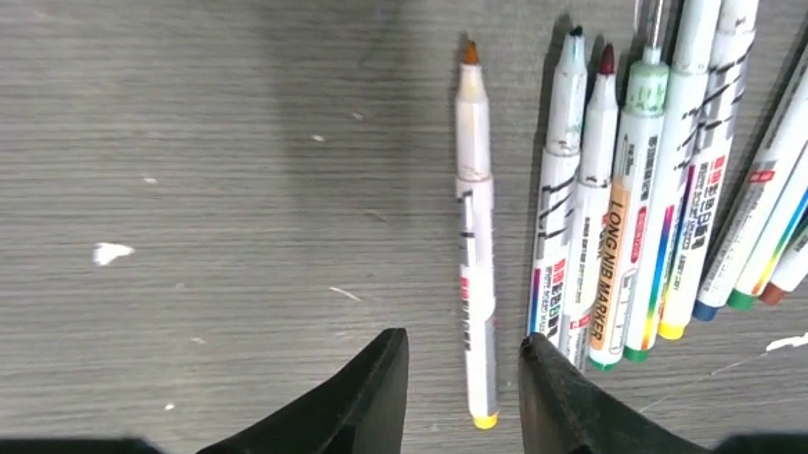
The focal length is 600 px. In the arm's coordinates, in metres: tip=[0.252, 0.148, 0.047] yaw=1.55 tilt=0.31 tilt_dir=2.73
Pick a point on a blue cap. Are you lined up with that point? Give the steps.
Blue cap: pixel (704, 312)
Where the gripper would land: (445, 261)
Error right in the image ≈ 0.084 m
Error up in the image ≈ -0.021 m
Image right, in the arm's axes = (cos(yaw), sin(yaw)) = (cos(1.55), sin(1.55)) = (0.021, 1.000)
Image up, in the arm's axes = (-sin(yaw), cos(yaw)) = (-1.000, 0.021)
Move = error right × image right + error up × image up = 0.084 × (0.021, 1.000) + (-0.021) × (-1.000, 0.021) = (0.023, 0.084) m
Target = tip + move = (0.252, 0.148) + (0.023, 0.084) = (0.275, 0.232) m
Distance to move = √(0.023² + 0.084²) = 0.087 m
Lined up (within 0.02 m)? 0.087 ≥ 0.02, so no
